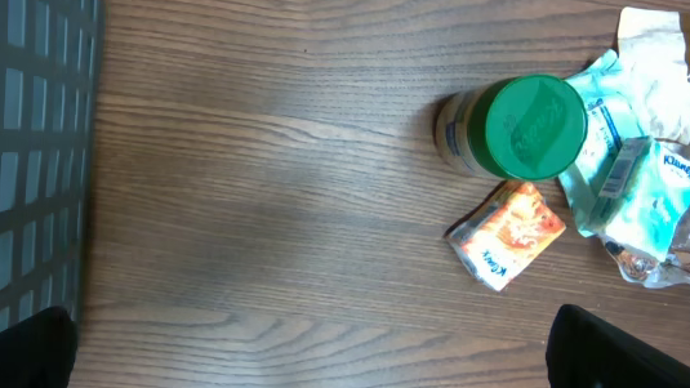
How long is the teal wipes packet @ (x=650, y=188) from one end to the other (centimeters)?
7 centimeters
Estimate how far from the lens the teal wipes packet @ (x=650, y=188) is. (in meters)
0.29 meters
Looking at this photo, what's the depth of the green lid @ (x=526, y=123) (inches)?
9 inches
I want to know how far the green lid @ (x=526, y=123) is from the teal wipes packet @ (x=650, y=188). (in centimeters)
13 centimeters
